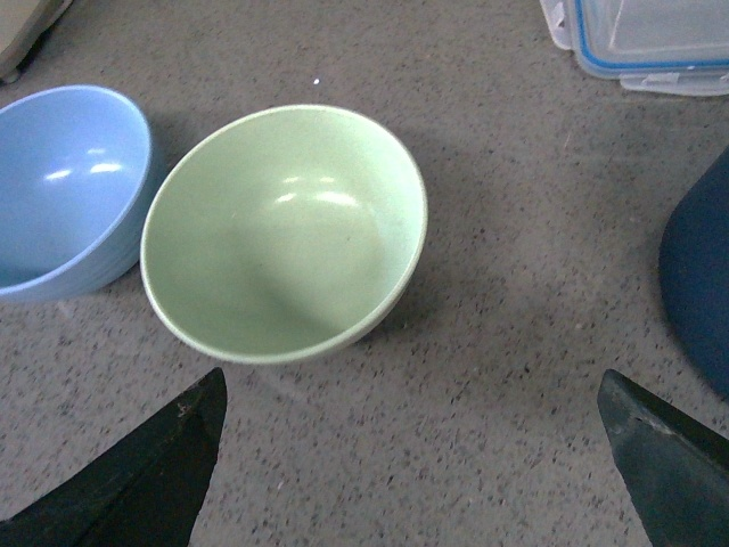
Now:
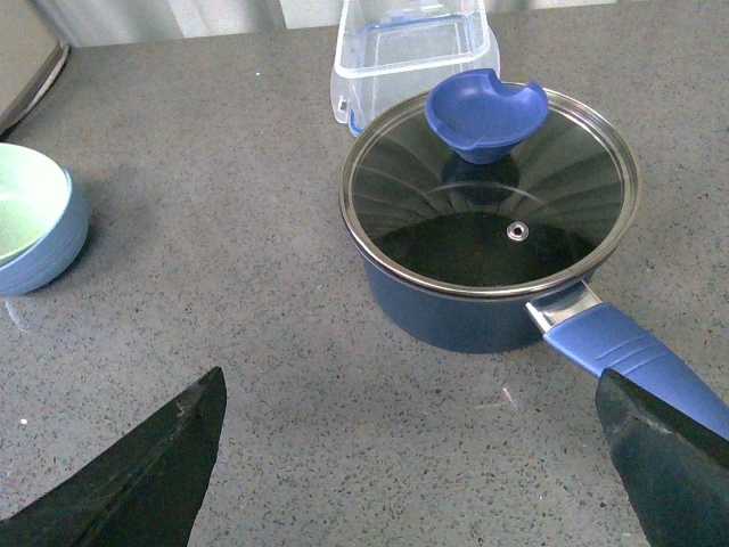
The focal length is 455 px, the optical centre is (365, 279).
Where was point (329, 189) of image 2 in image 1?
[558, 159]
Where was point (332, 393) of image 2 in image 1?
hidden
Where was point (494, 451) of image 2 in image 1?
out of view
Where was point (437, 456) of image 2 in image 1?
out of view
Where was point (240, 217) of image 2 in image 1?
hidden
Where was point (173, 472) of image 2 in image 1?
on the gripper
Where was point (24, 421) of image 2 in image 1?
hidden
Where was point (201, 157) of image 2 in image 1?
[337, 93]
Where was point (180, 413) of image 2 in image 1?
on the gripper
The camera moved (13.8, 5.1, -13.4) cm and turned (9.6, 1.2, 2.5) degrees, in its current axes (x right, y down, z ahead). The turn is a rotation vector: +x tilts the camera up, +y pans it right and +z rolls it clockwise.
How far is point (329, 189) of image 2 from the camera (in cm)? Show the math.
In image 1: (558, 159)
Lens distortion: small
Without the rotation = (558, 159) rotated by (-9.6, -1.2, -2.5) degrees = (538, 231)
Disparity in x = 538 - 329 = 209 px
Pixels from centre = 538 - 365 = 173 px
Depth = (focal length × move right - pixels from centre × move ahead) / disparity = (455 × 13.8 - 173 × (-13.4)) / 209 = (6279 - (-2318.2)) / 209 = 8597.2 / 209 = 41.1 cm
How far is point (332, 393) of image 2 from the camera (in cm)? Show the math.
In image 1: hidden, so can't triangulate
Estimated depth ≈ 30.5 cm
